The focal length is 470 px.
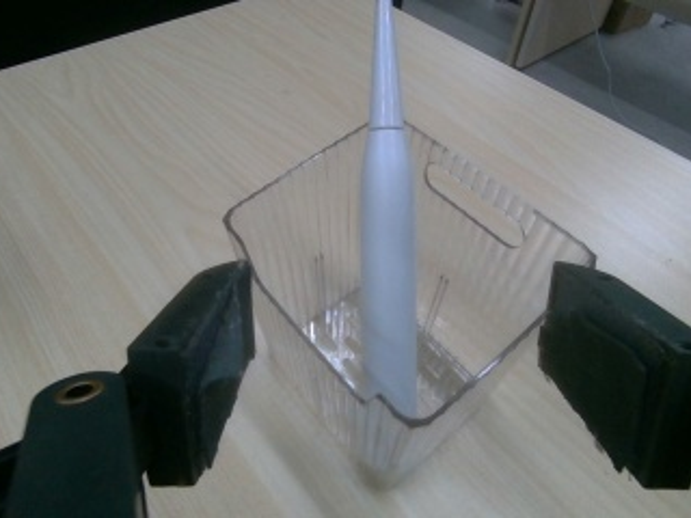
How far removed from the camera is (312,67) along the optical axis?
45.4 cm

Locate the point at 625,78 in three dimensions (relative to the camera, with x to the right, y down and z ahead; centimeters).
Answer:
(111.3, -71.7, 183.0)

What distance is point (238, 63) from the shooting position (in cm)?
45.2

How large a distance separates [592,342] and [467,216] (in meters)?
0.125

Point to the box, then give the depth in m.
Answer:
(303, 206), 0.212 m

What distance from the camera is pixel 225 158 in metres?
0.364

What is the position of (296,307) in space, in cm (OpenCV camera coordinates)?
(-2.6, 2.6, 25.5)

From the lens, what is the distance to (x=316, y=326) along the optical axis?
0.897 feet

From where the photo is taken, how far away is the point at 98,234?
12.31 inches

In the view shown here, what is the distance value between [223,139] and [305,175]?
20.6 centimetres

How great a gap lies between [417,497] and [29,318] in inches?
9.29

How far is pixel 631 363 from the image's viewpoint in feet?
0.235

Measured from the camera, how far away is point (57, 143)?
0.370m

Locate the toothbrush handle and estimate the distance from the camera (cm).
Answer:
(389,247), 18.9 cm

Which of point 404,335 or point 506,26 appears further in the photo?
point 506,26

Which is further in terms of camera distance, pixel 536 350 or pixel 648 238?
pixel 648 238

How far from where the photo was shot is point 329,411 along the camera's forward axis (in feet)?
0.683

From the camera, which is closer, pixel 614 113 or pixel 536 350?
pixel 536 350

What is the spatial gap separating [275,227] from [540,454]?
0.564 ft
